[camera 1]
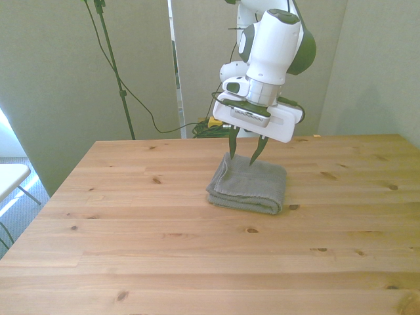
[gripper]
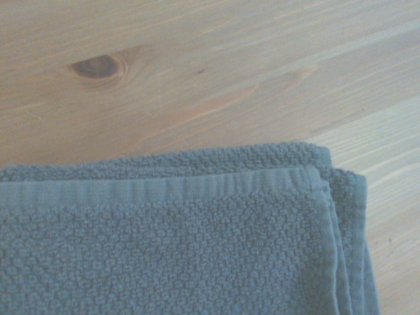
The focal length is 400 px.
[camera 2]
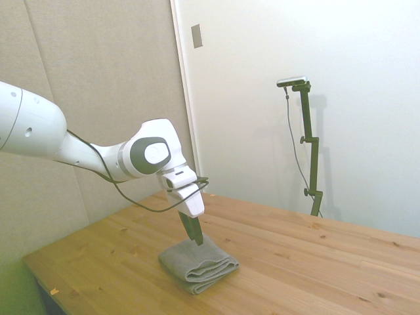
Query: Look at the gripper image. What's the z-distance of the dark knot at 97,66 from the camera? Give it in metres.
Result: I'd say 0.237m.
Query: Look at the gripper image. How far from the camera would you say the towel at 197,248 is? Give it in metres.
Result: Roughly 0.212m.
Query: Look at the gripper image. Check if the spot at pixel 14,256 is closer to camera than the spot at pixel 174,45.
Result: Yes.
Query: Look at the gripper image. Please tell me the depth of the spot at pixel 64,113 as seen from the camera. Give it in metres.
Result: It's 0.229m away.
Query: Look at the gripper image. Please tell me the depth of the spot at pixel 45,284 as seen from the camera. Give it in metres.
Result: Roughly 0.196m.
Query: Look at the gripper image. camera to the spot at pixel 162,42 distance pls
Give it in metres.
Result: About 0.248m from the camera.
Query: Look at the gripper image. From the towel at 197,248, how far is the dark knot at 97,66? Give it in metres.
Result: 0.122m
